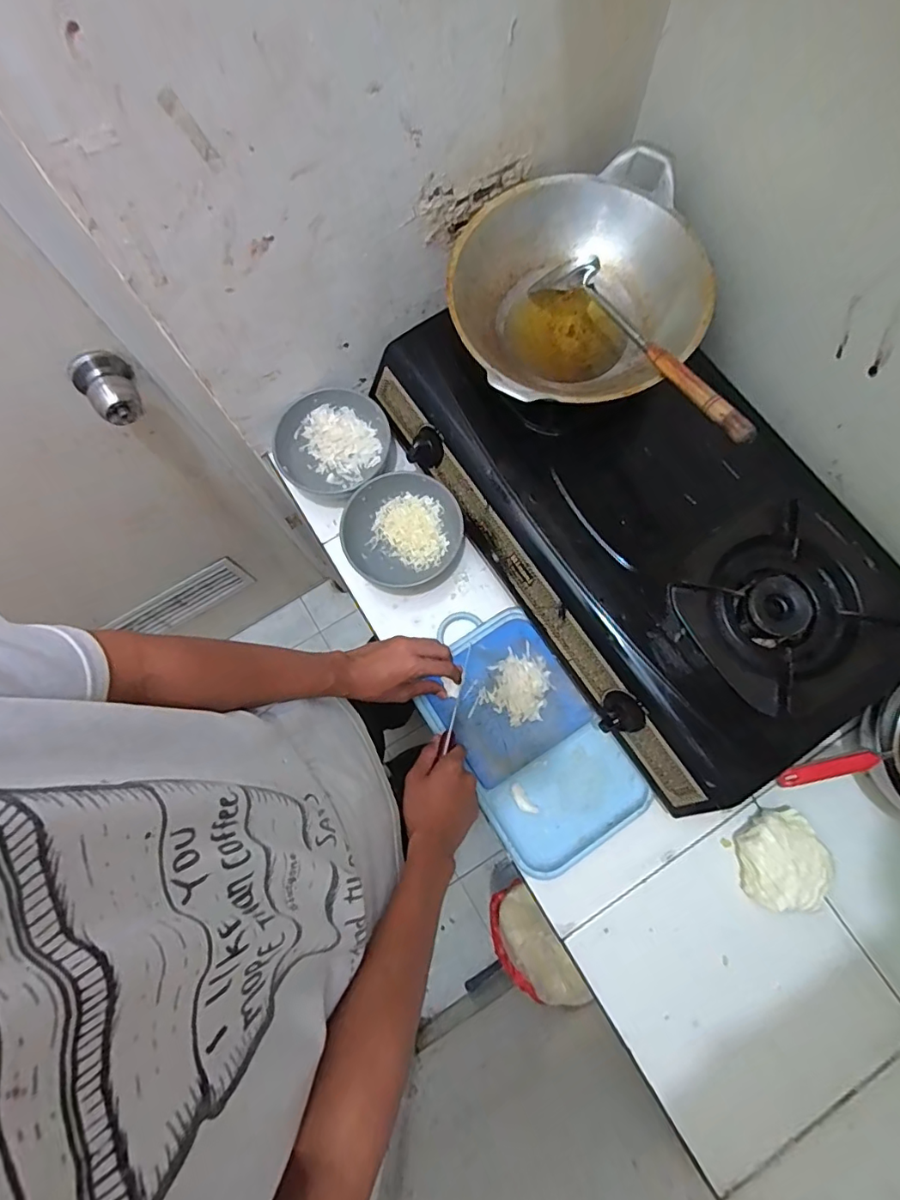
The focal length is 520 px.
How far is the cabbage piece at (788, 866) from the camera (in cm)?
63.4
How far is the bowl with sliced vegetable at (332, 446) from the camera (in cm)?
76.0
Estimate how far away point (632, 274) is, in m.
0.574
